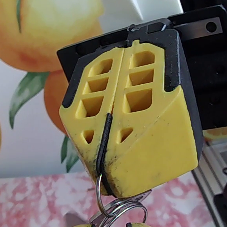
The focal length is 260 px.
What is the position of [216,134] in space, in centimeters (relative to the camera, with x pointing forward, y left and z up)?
(73.3, -30.1, -6.3)

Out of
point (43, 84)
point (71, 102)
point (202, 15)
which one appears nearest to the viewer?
point (71, 102)

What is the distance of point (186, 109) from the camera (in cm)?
9.0

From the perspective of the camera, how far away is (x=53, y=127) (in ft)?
2.235

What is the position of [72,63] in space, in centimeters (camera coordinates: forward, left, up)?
(15.3, 2.4, 2.9)

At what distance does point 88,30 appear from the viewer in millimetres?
574

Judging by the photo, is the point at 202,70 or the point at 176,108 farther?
the point at 202,70

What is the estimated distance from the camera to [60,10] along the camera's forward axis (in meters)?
0.548

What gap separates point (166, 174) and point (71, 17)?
53.3cm

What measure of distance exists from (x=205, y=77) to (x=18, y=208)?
59.1 cm

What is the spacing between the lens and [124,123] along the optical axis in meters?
0.089

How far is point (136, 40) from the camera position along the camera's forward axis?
4.69 inches

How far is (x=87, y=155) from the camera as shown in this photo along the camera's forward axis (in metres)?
0.086

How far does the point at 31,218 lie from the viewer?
1.846 ft

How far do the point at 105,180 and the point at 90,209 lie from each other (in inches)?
21.10

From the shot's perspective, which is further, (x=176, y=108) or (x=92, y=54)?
(x=92, y=54)

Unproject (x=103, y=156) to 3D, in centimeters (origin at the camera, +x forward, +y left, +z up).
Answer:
(8.4, 0.3, -1.4)

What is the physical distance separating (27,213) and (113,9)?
1.841ft

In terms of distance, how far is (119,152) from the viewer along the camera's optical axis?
0.267 ft

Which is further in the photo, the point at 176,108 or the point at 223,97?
the point at 223,97

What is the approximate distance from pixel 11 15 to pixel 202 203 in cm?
60.4

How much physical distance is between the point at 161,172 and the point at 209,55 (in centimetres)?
7.7

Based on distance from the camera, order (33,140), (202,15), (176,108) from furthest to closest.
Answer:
(33,140) → (202,15) → (176,108)
